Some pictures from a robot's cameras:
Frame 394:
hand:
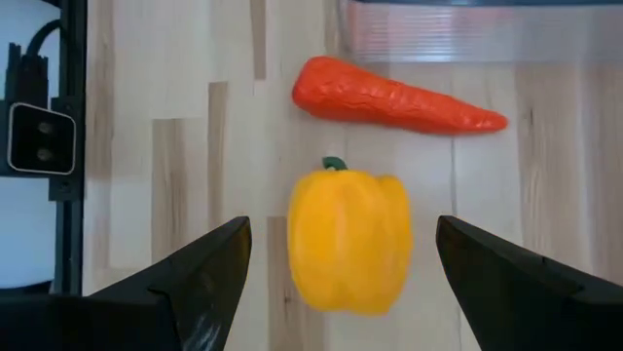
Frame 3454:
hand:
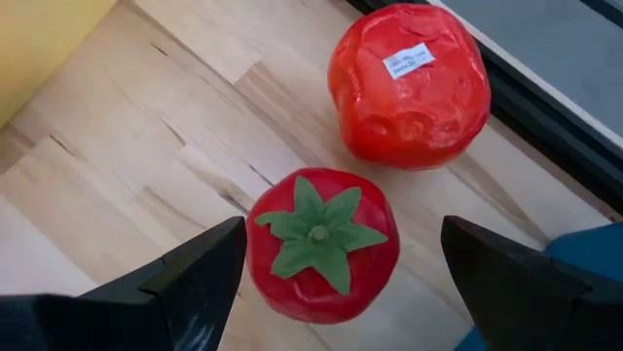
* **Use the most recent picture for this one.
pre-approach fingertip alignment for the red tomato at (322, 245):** Left by 0.8cm, down by 0.7cm.
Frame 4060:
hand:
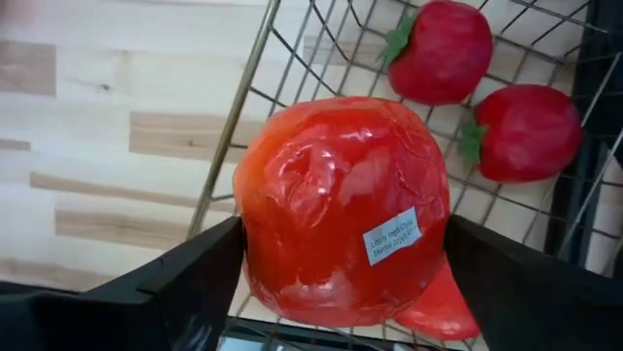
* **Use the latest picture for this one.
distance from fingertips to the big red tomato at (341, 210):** 2.4cm.
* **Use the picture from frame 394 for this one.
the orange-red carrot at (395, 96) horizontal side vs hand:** Right.
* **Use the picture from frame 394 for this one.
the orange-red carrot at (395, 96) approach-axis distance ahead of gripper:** 11.2cm.
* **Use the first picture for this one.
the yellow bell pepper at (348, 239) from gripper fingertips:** 4.7cm.
